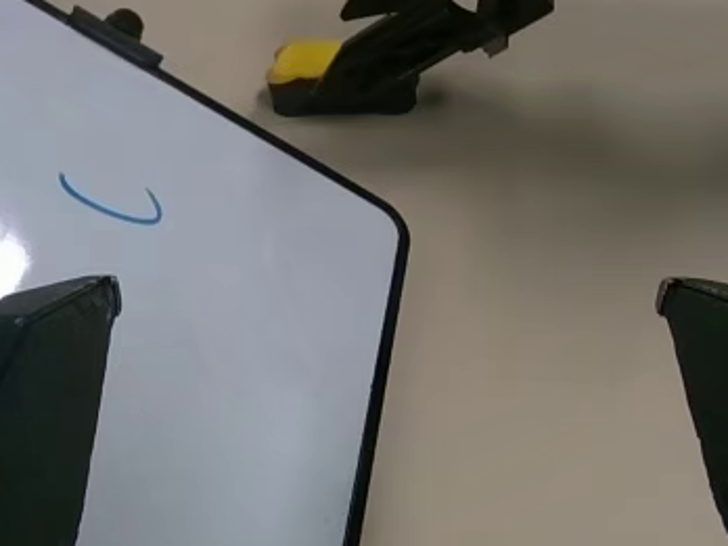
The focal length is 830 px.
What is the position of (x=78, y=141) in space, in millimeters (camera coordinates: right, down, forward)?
(-87, -40, 245)

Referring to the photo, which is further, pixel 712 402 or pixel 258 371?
pixel 258 371

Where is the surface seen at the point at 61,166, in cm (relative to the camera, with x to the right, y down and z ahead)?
(-8.8, -3.1, 23.5)

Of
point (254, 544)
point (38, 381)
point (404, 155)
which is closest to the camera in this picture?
point (38, 381)

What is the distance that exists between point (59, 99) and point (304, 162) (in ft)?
0.282

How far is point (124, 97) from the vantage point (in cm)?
26.8

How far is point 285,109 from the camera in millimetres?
384

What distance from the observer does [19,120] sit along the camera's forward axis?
0.774 feet

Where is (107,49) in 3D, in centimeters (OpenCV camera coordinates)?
(-8.9, -7.8, 27.8)

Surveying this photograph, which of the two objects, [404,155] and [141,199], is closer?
[141,199]

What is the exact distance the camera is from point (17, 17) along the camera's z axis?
0.860ft

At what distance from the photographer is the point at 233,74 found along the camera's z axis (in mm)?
413

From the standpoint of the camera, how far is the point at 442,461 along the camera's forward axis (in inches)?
9.86

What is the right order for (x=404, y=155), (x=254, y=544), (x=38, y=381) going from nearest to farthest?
(x=38, y=381), (x=254, y=544), (x=404, y=155)

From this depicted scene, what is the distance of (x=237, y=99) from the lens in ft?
1.301

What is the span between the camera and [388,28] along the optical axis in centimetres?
34.8

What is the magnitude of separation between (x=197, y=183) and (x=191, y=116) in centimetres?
3.2

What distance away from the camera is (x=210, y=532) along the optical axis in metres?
0.195

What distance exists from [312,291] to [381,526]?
7.2cm

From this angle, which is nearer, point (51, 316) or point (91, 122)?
point (51, 316)

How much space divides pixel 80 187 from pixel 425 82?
0.673 feet

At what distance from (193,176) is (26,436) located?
7.72 inches

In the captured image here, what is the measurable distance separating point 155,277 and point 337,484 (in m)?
0.075
